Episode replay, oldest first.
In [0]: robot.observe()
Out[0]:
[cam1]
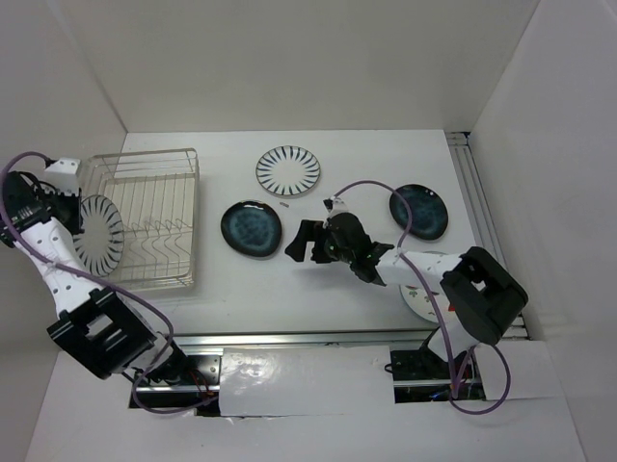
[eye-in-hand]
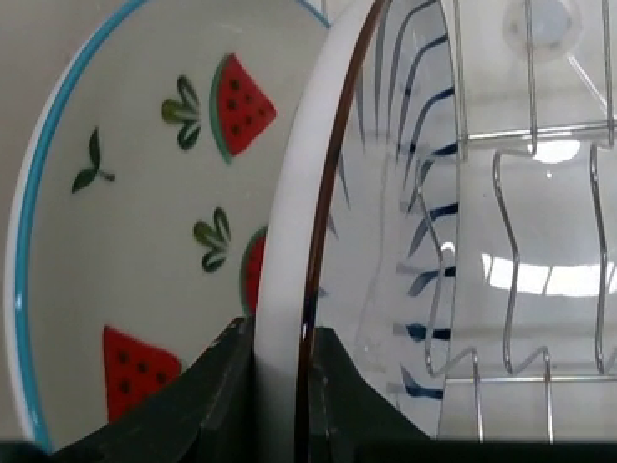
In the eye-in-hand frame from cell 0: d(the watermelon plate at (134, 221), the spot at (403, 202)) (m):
0.100
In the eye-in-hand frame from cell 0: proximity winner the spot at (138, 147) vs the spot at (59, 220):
spot at (59, 220)
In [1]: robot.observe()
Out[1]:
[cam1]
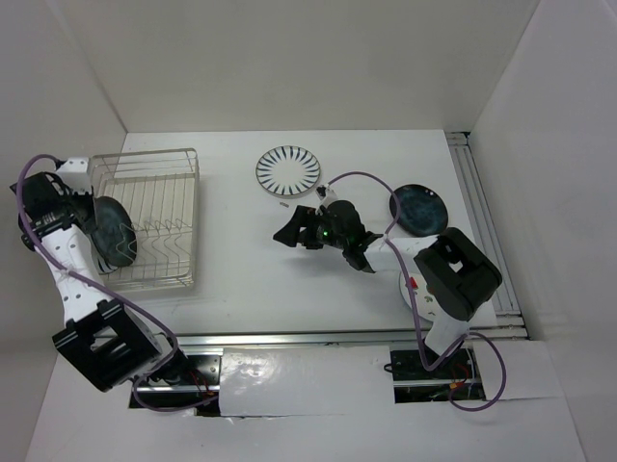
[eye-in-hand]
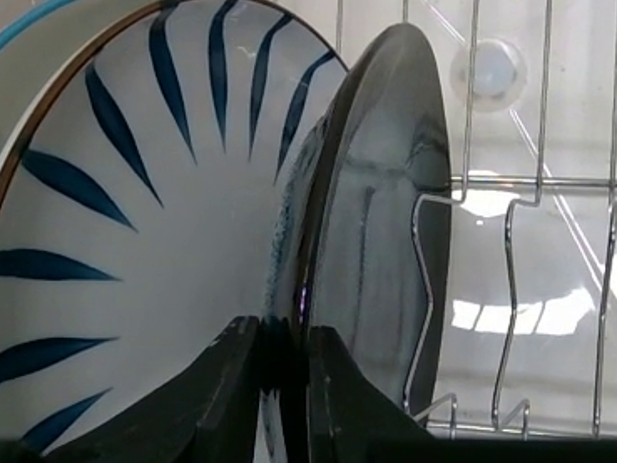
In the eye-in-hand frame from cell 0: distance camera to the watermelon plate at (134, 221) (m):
0.180
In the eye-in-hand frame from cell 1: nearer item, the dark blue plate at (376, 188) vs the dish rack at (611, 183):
dark blue plate
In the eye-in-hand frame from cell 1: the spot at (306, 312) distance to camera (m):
0.134
